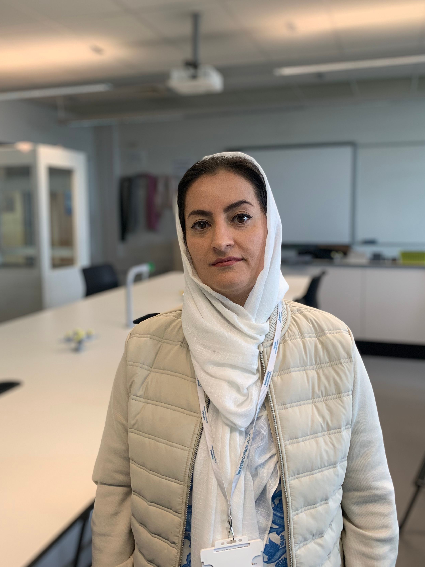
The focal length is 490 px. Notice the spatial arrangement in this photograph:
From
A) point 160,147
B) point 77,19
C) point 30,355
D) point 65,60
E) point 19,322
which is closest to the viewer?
point 30,355

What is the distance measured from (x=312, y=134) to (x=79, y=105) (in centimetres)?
377

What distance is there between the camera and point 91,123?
22.5ft

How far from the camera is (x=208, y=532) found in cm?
87

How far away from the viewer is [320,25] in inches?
168

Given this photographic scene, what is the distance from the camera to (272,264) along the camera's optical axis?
2.99ft

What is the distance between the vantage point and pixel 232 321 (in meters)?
0.90

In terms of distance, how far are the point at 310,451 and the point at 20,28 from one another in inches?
186

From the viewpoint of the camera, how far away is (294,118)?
23.2 feet

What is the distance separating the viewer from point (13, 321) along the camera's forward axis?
122 inches

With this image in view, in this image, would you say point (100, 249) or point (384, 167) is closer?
point (384, 167)

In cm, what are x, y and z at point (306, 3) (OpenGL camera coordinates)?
(75, 223, -381)

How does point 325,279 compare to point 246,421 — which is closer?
point 246,421

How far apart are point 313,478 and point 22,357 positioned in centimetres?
183

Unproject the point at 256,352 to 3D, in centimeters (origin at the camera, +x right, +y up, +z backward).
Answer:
(8, -13, -91)

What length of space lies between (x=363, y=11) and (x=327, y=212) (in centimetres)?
333

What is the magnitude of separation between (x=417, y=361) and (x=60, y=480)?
177 inches

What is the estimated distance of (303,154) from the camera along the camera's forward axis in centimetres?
708

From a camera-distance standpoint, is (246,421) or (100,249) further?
(100,249)

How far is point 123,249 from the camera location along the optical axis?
8.47 metres

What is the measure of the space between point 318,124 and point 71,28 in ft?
12.6

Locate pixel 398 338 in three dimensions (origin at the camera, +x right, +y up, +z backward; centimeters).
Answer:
(190, -56, -503)

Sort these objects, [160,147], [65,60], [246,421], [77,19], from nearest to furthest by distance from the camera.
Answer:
[246,421] → [77,19] → [65,60] → [160,147]
